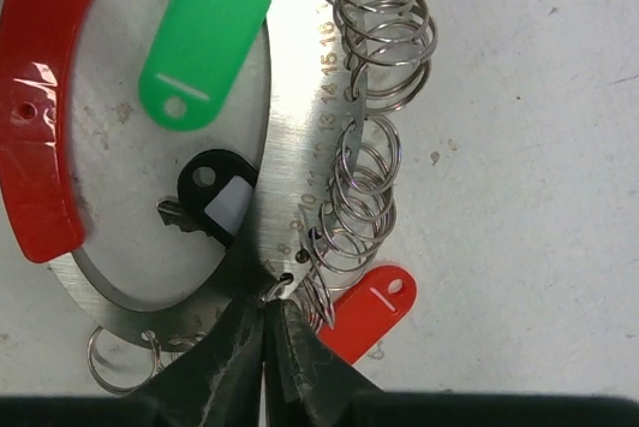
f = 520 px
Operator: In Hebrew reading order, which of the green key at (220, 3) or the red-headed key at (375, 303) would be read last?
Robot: The green key.
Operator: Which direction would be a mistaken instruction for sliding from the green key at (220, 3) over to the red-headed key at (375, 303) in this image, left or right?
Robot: Left.
